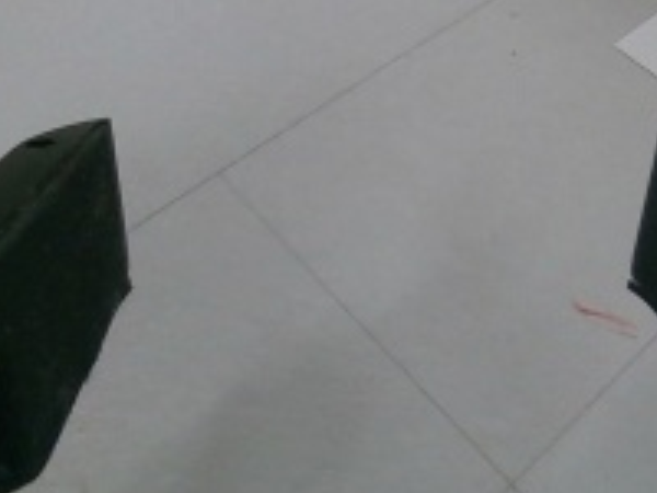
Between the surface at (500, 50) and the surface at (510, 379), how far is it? About 91 millimeters
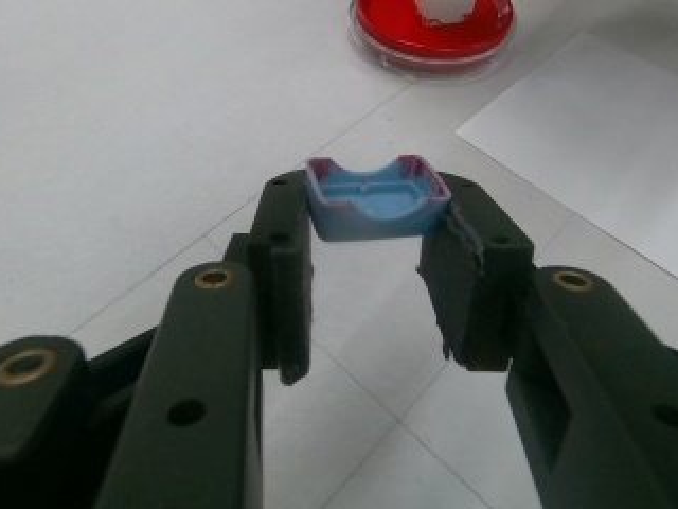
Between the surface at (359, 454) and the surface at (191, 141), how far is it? About 138 millimeters
